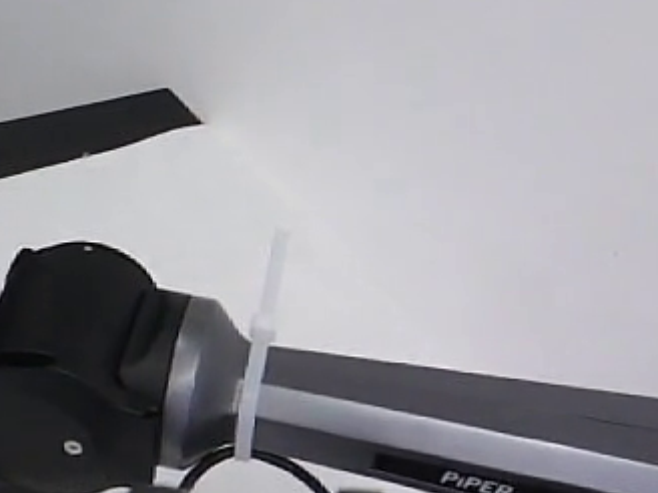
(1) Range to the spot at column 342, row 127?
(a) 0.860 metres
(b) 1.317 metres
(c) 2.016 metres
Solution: (a)
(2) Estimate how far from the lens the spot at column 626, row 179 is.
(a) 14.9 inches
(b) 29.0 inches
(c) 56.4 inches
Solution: (b)
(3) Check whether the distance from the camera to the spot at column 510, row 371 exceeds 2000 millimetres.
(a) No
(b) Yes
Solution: (a)
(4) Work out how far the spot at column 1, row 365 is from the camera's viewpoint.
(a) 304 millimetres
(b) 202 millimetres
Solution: (a)
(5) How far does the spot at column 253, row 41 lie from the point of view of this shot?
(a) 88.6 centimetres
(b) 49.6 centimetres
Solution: (a)
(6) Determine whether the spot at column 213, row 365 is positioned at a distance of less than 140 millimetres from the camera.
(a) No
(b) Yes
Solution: (a)
